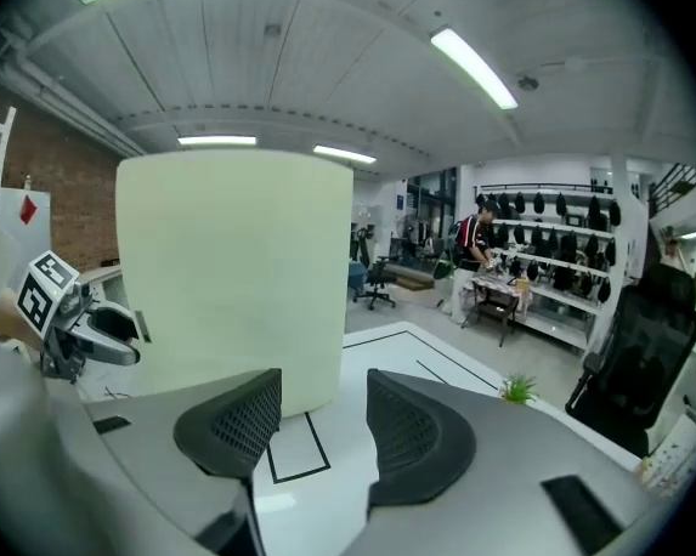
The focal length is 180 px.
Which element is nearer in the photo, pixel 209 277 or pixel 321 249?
pixel 209 277

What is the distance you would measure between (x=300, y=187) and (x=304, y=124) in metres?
3.055

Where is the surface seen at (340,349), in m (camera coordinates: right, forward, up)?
(-0.009, 0.238, -0.096)

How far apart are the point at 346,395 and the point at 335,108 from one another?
3.105 meters

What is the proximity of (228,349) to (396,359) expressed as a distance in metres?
0.338

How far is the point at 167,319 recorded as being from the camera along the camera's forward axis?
4.71 inches

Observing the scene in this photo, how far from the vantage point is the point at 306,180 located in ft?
0.525

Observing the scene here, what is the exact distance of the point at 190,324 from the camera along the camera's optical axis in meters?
0.132

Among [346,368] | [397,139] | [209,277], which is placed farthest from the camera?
[397,139]

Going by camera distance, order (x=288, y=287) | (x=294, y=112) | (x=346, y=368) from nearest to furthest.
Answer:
(x=288, y=287) → (x=346, y=368) → (x=294, y=112)

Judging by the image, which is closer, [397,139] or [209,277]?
[209,277]

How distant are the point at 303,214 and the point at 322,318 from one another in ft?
0.384

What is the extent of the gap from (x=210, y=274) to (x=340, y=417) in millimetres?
262

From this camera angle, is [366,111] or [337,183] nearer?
[337,183]

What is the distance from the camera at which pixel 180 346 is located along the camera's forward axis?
0.129 m

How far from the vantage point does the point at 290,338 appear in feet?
0.627

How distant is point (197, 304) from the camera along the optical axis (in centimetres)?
13.3

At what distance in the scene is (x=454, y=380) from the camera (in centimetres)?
31.3

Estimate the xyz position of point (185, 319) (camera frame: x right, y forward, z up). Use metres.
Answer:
(-0.148, 0.129, -0.039)

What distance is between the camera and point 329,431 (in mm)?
213

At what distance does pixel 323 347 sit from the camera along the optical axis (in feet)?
0.721

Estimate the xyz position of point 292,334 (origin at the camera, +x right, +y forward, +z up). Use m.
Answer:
(-0.061, 0.191, -0.062)

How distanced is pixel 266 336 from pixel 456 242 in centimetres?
248.7
